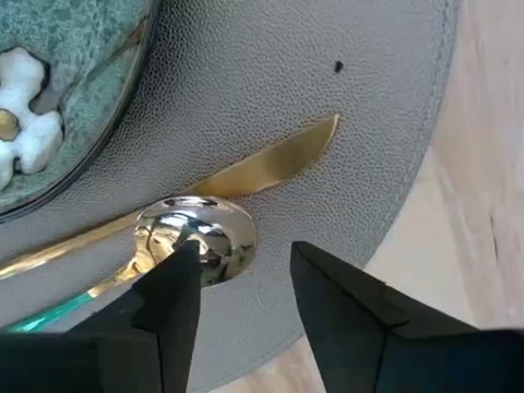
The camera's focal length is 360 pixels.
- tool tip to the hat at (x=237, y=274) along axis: no hat visible
- pixel of the gold knife: (x=273, y=165)
